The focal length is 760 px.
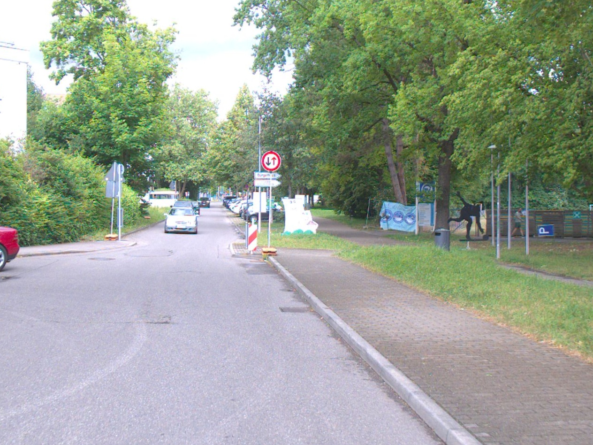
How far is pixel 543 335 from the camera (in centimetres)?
839

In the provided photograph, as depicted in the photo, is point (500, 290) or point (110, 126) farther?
point (110, 126)

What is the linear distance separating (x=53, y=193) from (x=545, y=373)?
72.9 feet

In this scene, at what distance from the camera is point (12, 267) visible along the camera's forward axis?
53.9ft

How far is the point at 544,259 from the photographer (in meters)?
27.2

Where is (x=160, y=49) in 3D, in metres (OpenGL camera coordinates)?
(-9.07, 10.95, -49.83)

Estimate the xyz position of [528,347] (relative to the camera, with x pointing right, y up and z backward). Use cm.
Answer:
(232, -119, -779)

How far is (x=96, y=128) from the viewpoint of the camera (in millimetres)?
43040

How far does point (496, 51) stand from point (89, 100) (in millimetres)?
25085

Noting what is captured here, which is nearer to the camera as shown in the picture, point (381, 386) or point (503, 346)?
point (381, 386)

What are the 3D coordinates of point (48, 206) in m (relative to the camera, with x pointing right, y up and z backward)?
(-8.37, 0.52, -25.05)

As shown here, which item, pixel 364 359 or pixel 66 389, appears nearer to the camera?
pixel 66 389

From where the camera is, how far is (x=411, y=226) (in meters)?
51.4

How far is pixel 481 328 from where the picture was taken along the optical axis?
29.5 feet

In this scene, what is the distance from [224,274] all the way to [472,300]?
7.38 metres

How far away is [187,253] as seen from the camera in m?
24.3

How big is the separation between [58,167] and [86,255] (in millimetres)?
5584

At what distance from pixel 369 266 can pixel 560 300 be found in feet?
24.7

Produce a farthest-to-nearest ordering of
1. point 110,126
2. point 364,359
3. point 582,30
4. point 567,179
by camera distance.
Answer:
1. point 110,126
2. point 567,179
3. point 582,30
4. point 364,359

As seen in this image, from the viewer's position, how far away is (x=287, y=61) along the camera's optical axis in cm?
3990

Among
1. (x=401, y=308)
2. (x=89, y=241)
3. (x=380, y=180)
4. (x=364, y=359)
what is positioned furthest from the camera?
(x=380, y=180)

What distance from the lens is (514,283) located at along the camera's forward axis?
1239 centimetres

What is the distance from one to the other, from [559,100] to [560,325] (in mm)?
17167
